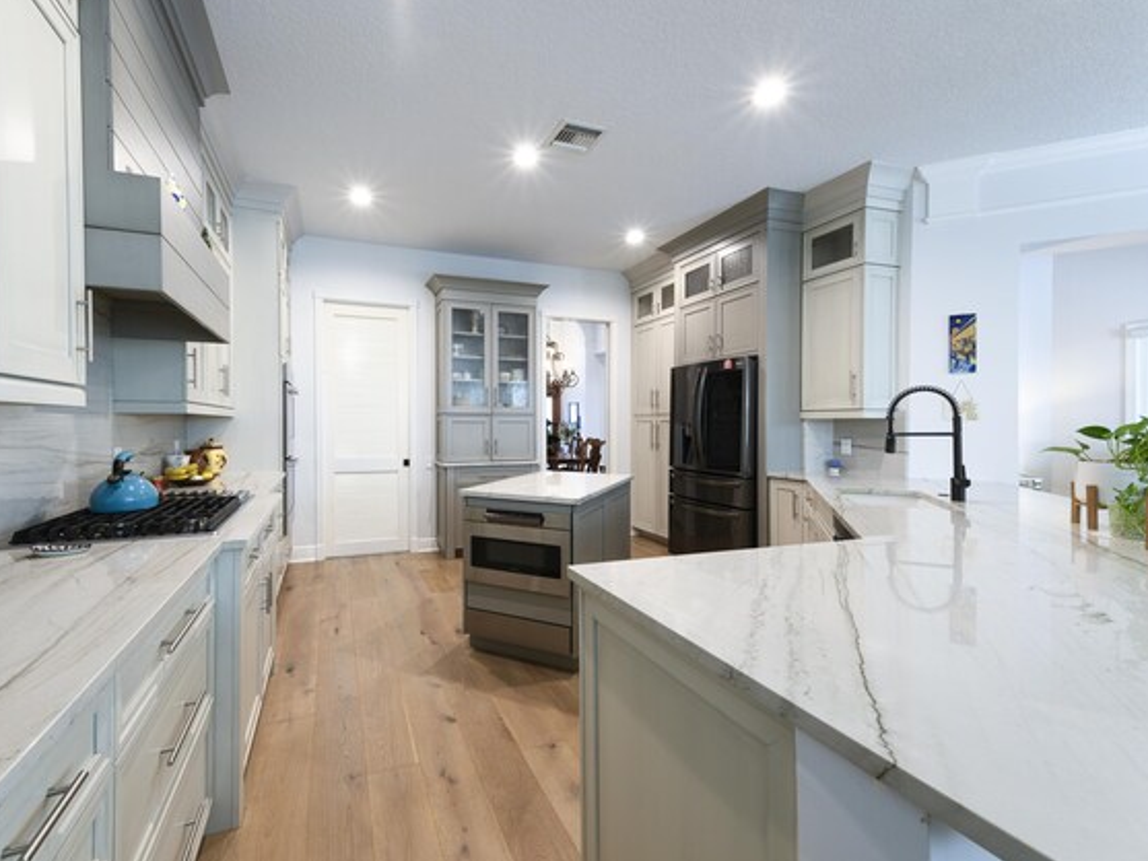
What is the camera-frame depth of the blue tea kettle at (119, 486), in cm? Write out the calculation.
Opposite edges: (89, 498), (160, 498)
Physical size across the view ~ 24.0 cm
Apparent size = 160 - 89 = 71 px
Focal length ~ 540 px
Distance from the camera = focal length * physical size / apparent size = 540 * 24.0 / 71 = 182.5 cm
